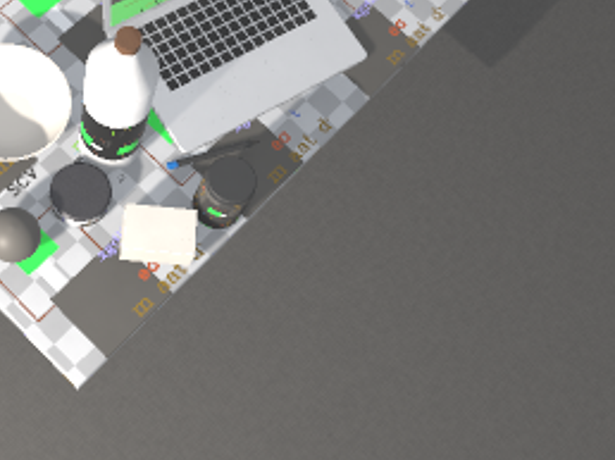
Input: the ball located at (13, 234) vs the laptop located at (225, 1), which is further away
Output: The laptop is further.
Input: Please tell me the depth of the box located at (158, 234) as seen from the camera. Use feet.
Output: Around 3.9 ft.
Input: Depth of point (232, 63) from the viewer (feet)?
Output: 4.4 ft.
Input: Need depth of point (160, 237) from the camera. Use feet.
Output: It's 3.9 ft away.
